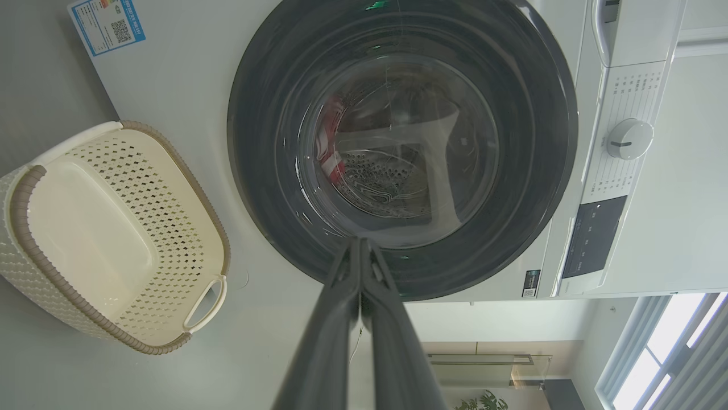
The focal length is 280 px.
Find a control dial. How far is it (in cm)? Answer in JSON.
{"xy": [628, 139], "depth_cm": 32.5}
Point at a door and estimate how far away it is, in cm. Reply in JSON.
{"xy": [256, 171], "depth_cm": 37.9}
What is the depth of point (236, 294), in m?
0.543
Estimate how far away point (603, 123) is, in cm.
33.3
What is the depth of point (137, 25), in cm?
32.5
